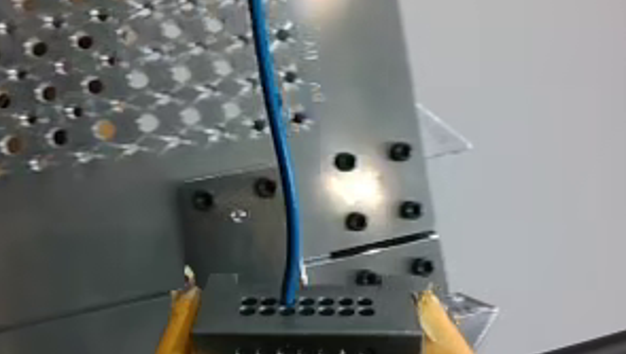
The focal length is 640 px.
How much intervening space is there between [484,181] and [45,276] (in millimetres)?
234

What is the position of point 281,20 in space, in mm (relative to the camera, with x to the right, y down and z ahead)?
(-15, -75, 311)

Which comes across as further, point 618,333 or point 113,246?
point 618,333

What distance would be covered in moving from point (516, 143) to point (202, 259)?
18.8 centimetres

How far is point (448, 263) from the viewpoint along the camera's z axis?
1.173 ft

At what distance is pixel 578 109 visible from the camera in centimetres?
37.5

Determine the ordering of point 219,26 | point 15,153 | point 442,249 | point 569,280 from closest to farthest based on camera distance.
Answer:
point 15,153, point 219,26, point 442,249, point 569,280

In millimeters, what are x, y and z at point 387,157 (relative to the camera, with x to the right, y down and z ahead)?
(37, -9, 323)

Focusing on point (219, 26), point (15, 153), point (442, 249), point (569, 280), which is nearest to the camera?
point (15, 153)

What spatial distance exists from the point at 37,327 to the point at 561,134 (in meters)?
0.295

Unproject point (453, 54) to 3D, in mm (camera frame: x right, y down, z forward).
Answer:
(75, -66, 352)

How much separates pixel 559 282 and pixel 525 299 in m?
0.023

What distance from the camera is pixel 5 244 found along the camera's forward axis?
280 millimetres

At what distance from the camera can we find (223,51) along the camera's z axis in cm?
30.5

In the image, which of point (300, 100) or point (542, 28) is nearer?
point (300, 100)

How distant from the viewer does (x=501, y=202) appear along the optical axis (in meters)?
0.364

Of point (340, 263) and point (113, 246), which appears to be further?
point (340, 263)

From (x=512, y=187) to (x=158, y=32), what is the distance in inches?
8.23

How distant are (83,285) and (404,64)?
0.615 feet

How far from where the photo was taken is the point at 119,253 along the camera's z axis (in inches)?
11.49

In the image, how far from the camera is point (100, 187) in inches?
11.43

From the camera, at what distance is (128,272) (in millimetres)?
292

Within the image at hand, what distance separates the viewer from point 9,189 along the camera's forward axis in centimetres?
28.1
